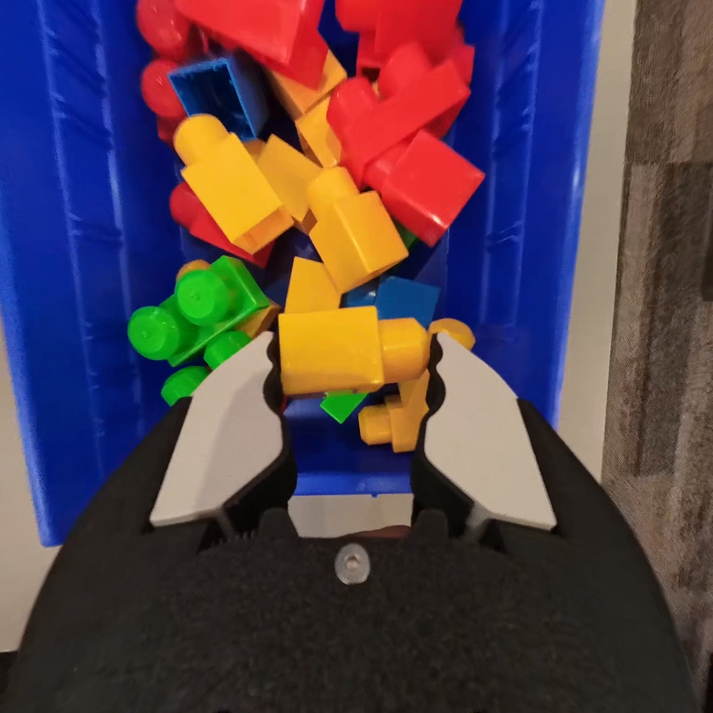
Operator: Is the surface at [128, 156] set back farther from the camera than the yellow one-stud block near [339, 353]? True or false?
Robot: true
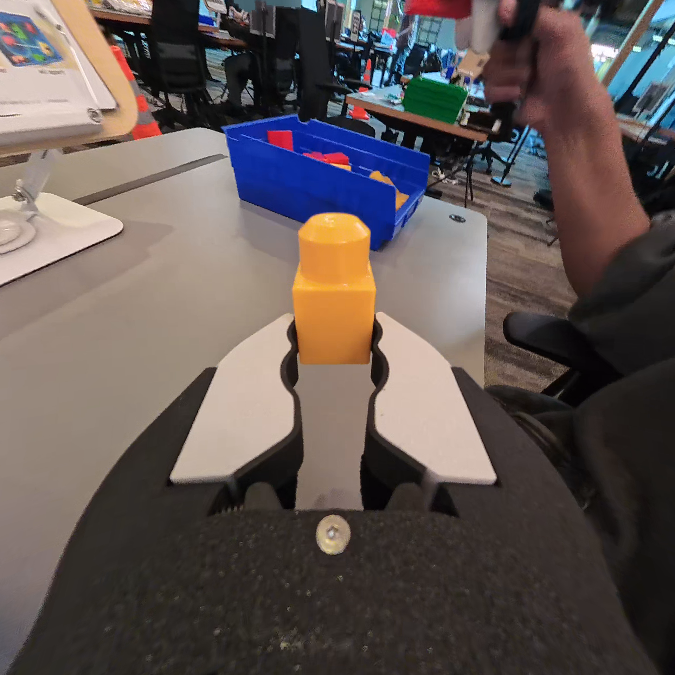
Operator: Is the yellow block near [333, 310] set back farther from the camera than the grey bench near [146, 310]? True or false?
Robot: false
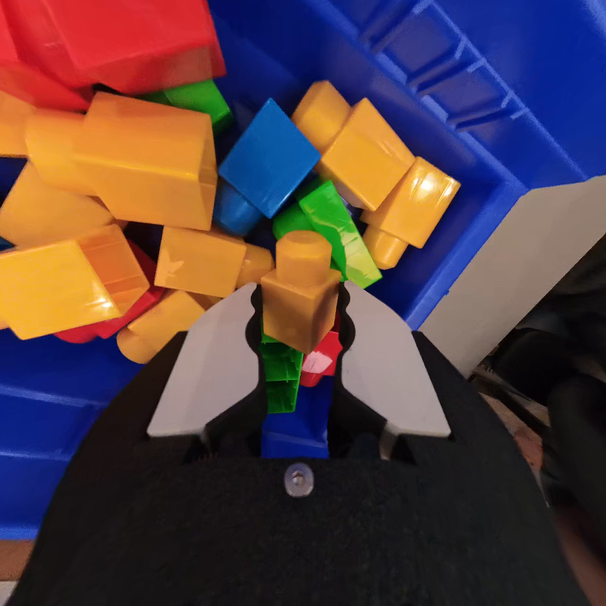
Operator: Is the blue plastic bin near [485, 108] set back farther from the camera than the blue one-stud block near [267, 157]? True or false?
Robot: false
